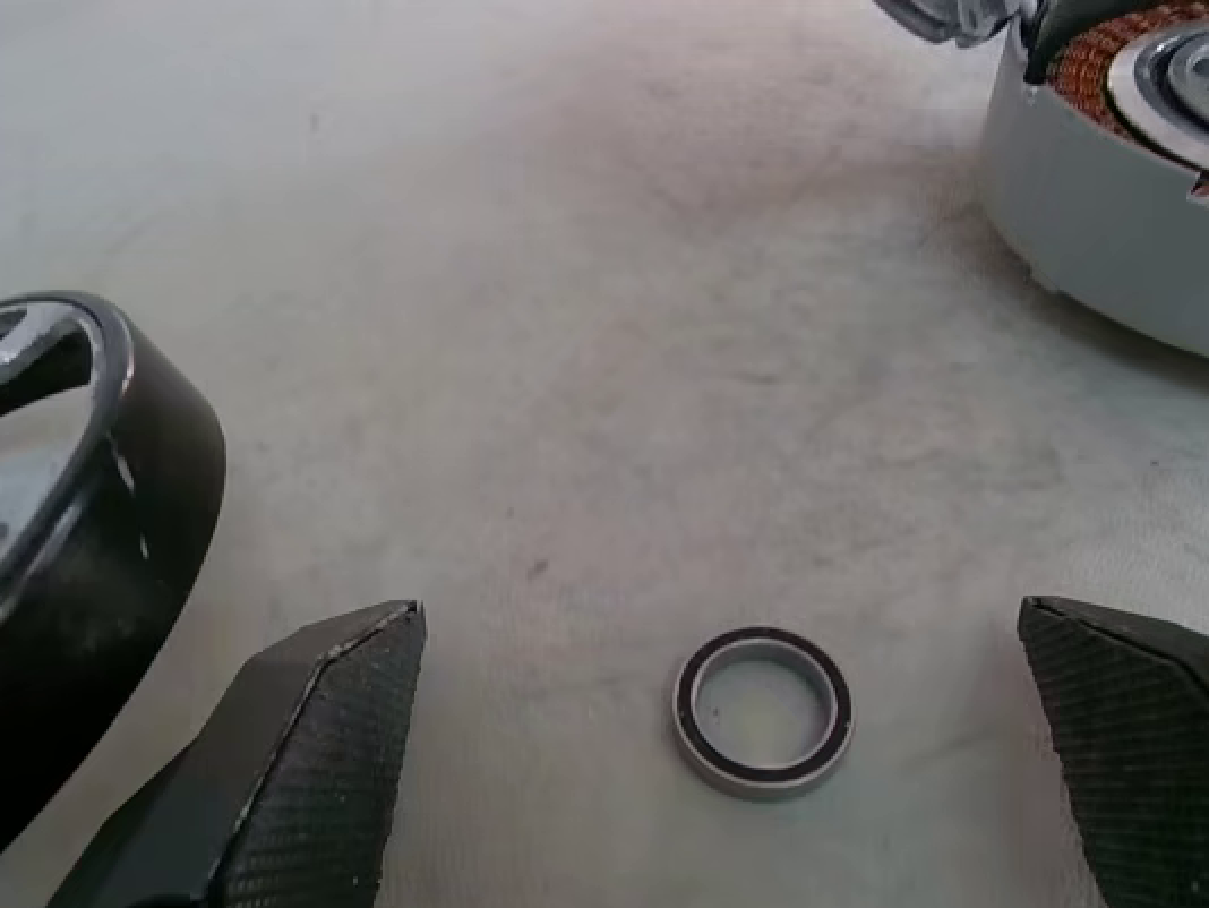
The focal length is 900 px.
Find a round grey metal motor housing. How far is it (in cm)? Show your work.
Pixel: (1205, 266)
Edge pixels: (1115, 318), (1197, 169)
Span in pixels = √((1197 - 1115)² + (318 - 169)²) = 170 px
Real span ≈ 2.4 cm
Depth = focal length · real span / span in pixels = 900 · 2.4 / 170 = 12.7 cm
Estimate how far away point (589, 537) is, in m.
0.13
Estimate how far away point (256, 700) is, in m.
0.07
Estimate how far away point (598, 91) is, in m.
0.21
